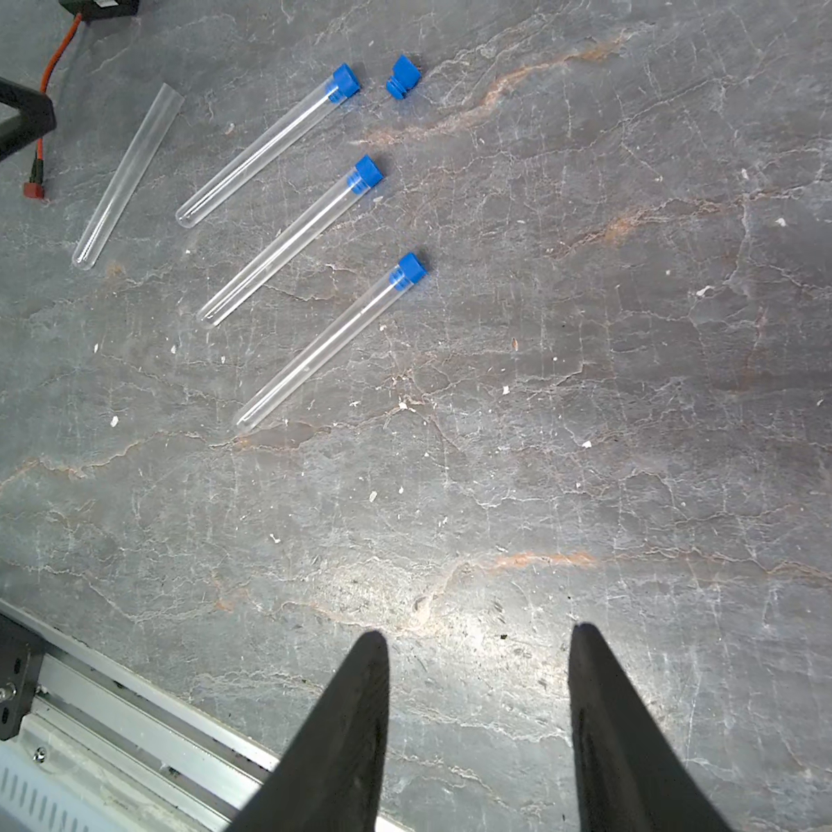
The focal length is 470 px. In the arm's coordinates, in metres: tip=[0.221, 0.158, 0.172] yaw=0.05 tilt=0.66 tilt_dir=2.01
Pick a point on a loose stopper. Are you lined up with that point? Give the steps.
Loose stopper: at (402, 77)
Spot straight below the gripper: (562, 548)
Gap right in the picture ≈ -0.092 m
Gap up in the picture ≈ 0.268 m
Picture right, in the arm's axes = (cos(yaw), sin(yaw)) = (cos(0.05), sin(0.05)) = (0.999, 0.050)
Picture up, in the arm's axes = (-sin(yaw), cos(yaw)) = (-0.050, 0.999)
Move = gap right * picture right + gap up * picture up = -0.092 * (0.999, 0.050) + 0.268 * (-0.050, 0.999) = (-0.105, 0.263) m
Target = tip + move = (0.221, 0.158) + (-0.105, 0.263) = (0.116, 0.421) m
Length of the move = sqrt((-0.105)^2 + 0.263^2) = 0.283 m
Lined up (within 0.02 m)? 0.283 >= 0.02, so no
